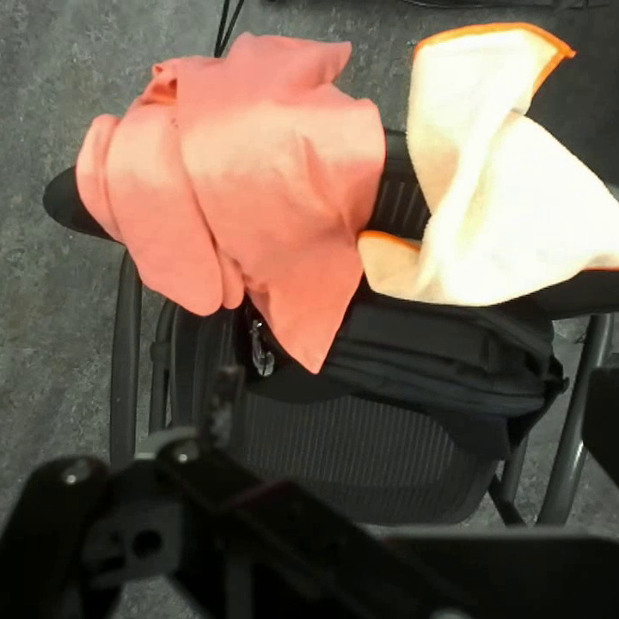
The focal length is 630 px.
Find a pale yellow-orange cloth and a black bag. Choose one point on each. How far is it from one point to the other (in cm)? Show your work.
Pale yellow-orange cloth: at (509, 206), depth ≈ 37.8 cm
Black bag: at (449, 352), depth ≈ 53.5 cm
Difference across the image ≈ 9.8 cm
Depth difference = 53.5 - 37.8 = 15.7 cm
Straight-line distance = sqrt(difference across the image^2 + depth difference^2) = sqrt(9.8^2 + 15.7^2) = 18.5 cm
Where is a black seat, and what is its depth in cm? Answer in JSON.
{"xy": [354, 448], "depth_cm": 101.3}
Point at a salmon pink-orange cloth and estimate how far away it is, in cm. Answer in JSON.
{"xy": [268, 173], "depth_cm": 38.5}
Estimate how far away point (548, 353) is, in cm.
57.8
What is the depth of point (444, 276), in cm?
37.6
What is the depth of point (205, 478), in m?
0.108
